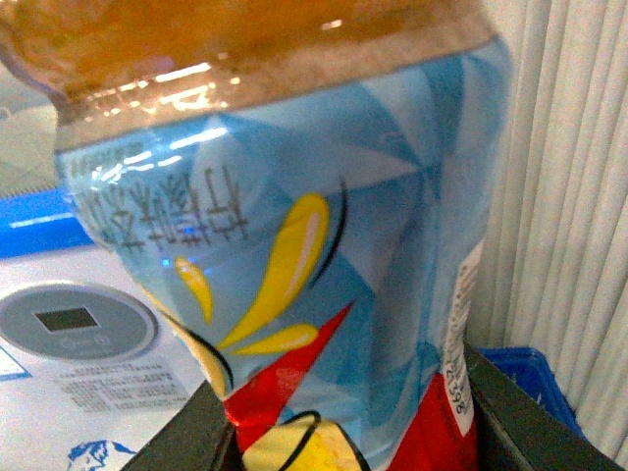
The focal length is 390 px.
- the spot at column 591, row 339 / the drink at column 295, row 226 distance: 561 mm.
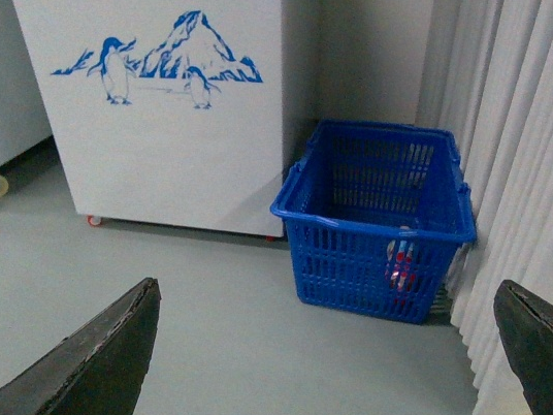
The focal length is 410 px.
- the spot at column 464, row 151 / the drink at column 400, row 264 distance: 261 mm.
